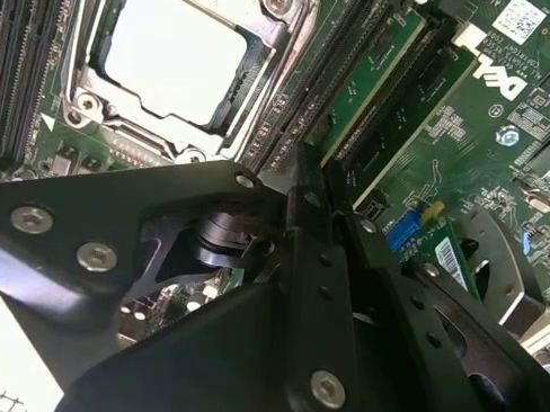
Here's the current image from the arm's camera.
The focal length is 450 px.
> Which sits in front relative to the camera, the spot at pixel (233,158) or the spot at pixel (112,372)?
The spot at pixel (112,372).
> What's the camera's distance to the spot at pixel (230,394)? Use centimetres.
About 6.6 cm.
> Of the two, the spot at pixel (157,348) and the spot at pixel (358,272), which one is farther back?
The spot at pixel (358,272).
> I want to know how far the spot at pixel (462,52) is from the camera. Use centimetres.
About 12.9 cm.
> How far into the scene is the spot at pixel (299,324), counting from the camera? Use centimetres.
About 7.5 cm.
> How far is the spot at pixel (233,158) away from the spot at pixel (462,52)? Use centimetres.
About 9.3 cm.
